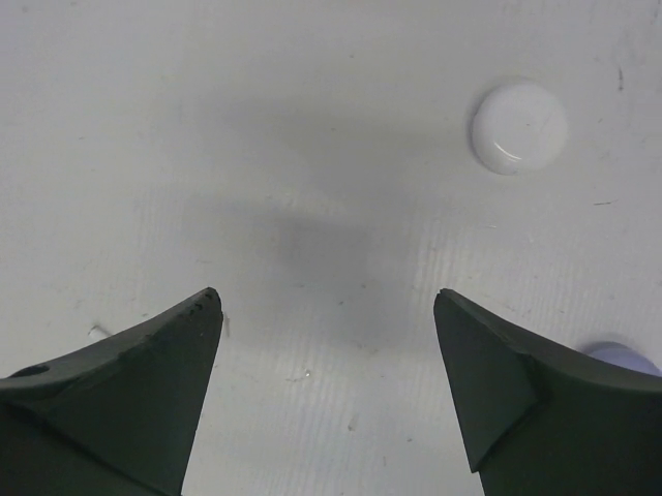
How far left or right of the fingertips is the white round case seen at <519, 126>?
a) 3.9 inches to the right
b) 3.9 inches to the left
a)
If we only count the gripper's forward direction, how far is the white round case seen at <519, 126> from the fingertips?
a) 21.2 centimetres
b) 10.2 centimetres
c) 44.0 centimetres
b)
